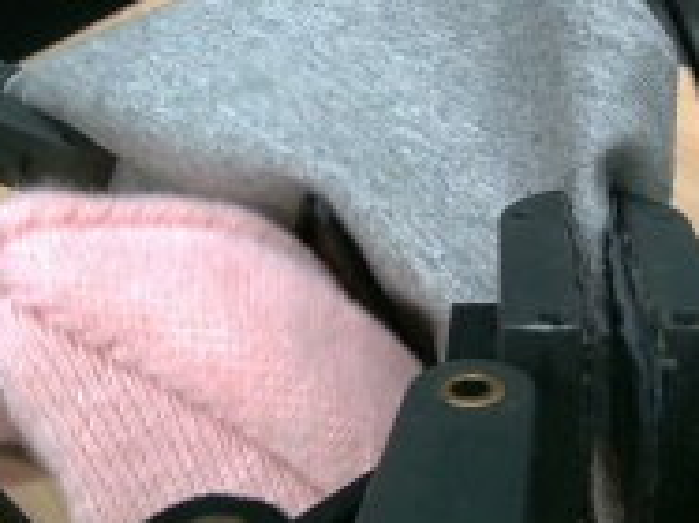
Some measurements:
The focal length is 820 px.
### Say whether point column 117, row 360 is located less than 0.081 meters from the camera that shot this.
no

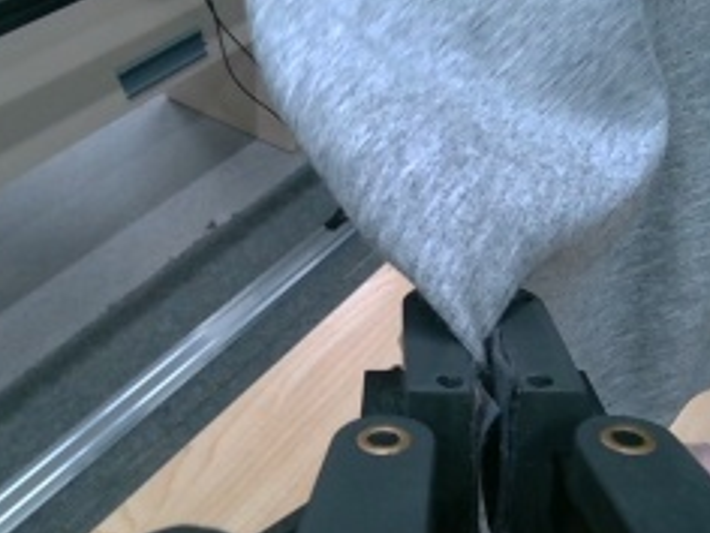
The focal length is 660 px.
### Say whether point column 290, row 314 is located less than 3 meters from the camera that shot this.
yes

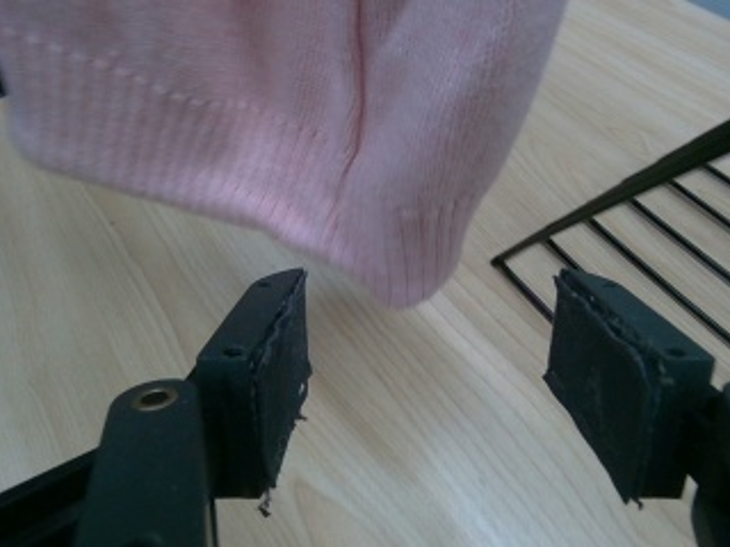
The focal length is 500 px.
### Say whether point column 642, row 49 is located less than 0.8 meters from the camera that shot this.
yes

